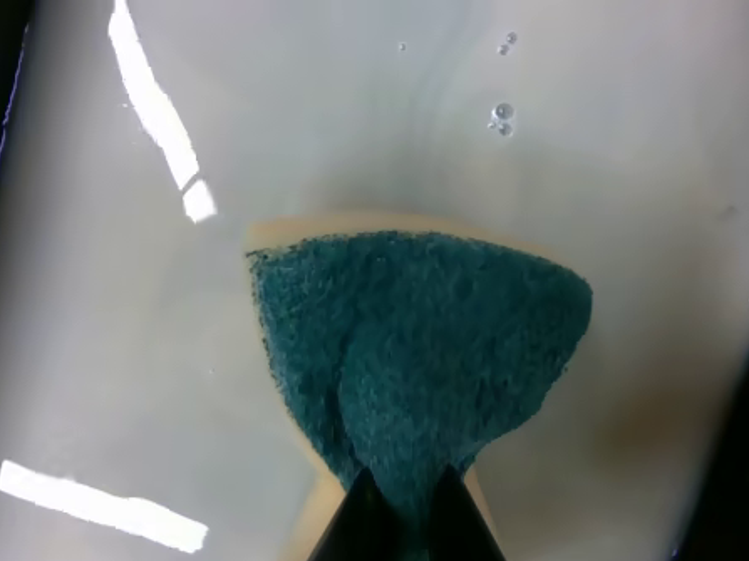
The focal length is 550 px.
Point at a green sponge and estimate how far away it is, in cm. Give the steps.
Location: (423, 324)
Endpoints: (253, 286), (494, 439)
Span in pixels = sqrt((494 - 253)**2 + (439 - 286)**2) = 285 px
Actual span ~ 5.3 cm
Depth = focal length * actual span / span in pixels = 550 * 5.3 / 285 = 10.2 cm
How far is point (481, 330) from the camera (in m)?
0.101
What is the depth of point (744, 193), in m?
0.123
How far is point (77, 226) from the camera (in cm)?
11.6
